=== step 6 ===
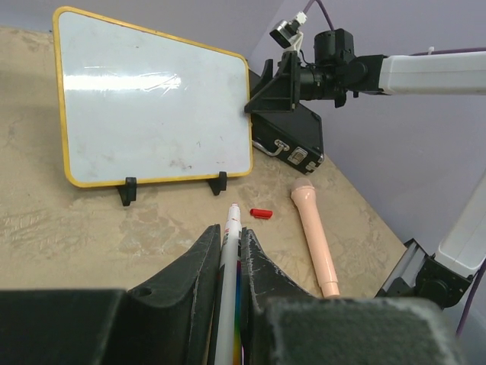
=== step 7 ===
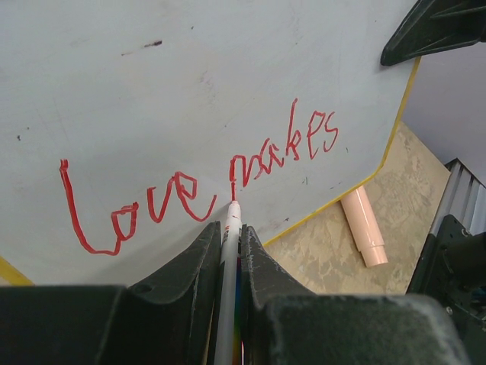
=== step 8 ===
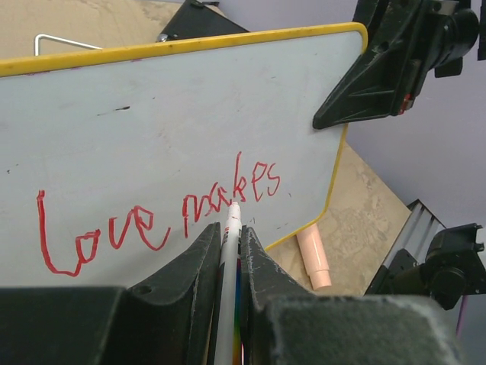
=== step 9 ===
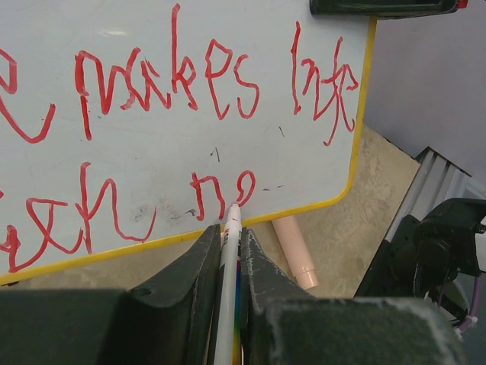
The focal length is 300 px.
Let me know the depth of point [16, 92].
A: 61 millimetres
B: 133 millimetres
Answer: B
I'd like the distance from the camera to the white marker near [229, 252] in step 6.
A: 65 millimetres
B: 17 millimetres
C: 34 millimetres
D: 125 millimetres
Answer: D
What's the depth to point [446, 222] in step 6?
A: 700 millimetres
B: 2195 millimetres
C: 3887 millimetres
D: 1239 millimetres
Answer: A
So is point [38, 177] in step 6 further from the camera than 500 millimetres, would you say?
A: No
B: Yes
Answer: A
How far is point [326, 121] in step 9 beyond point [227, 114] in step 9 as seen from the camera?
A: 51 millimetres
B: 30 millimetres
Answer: B
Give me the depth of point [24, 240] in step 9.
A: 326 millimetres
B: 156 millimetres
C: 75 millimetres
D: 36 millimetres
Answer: B
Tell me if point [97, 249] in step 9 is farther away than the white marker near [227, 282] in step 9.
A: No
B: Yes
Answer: B
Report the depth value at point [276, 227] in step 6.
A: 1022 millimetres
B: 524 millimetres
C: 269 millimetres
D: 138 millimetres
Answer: B
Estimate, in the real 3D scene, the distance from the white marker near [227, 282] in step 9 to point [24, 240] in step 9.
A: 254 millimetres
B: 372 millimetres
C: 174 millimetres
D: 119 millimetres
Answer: D
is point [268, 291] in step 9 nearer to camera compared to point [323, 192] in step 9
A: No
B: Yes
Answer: B
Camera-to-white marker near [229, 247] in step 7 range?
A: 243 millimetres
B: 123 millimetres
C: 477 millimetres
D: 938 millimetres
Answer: B
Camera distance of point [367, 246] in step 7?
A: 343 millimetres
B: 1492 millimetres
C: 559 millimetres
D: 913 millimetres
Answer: A
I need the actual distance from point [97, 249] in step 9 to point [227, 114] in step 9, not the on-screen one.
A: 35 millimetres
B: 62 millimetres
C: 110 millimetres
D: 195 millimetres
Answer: C
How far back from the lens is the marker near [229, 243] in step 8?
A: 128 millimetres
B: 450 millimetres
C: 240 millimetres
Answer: A
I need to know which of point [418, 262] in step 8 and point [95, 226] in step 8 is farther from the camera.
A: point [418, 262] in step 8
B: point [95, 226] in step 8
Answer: A
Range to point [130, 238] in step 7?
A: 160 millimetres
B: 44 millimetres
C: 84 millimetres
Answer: A
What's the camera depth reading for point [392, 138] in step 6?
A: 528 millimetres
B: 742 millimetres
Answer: B
